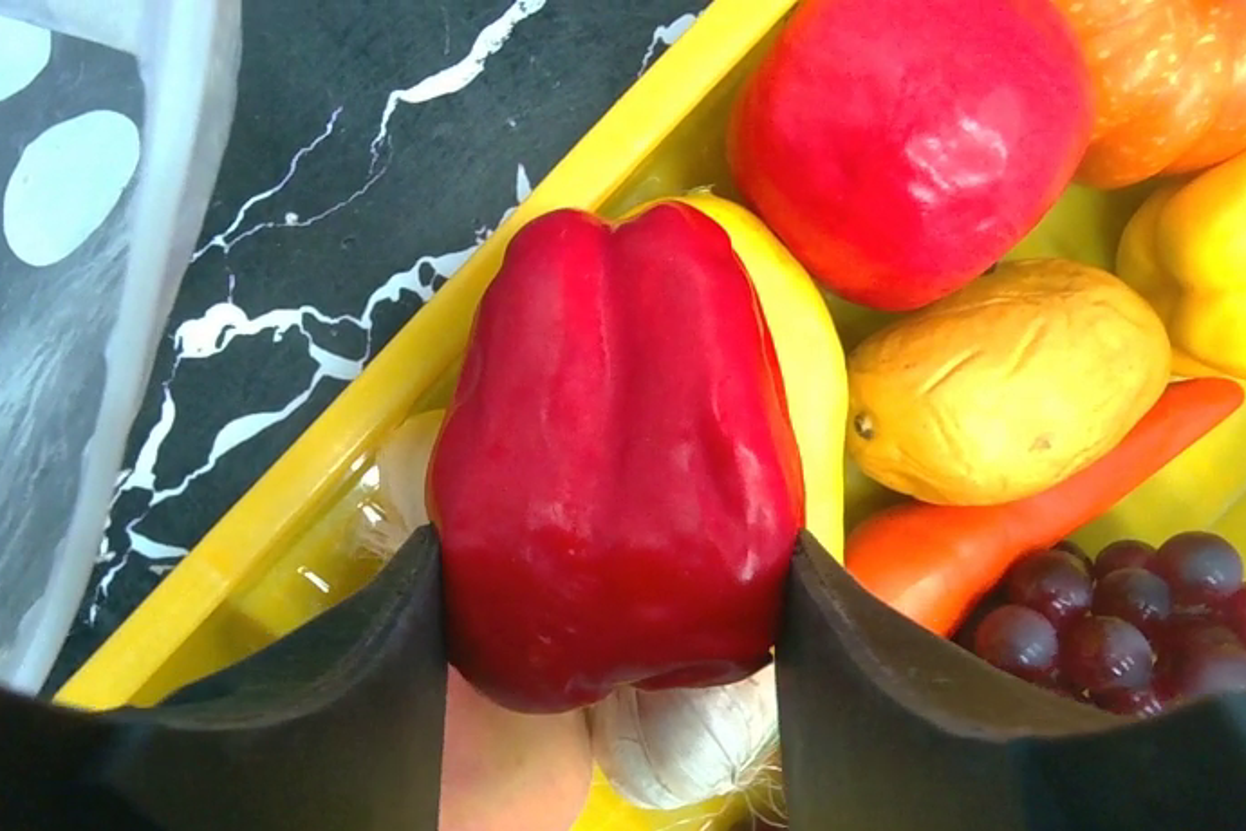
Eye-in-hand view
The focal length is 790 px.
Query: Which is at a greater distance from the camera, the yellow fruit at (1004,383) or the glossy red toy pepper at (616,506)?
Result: The yellow fruit
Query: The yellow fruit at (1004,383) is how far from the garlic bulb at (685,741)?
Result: 111 millimetres
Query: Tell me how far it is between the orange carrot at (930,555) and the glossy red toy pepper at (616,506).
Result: 129 millimetres
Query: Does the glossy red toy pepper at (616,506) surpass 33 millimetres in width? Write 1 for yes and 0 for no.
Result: 1
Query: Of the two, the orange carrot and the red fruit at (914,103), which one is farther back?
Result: The orange carrot
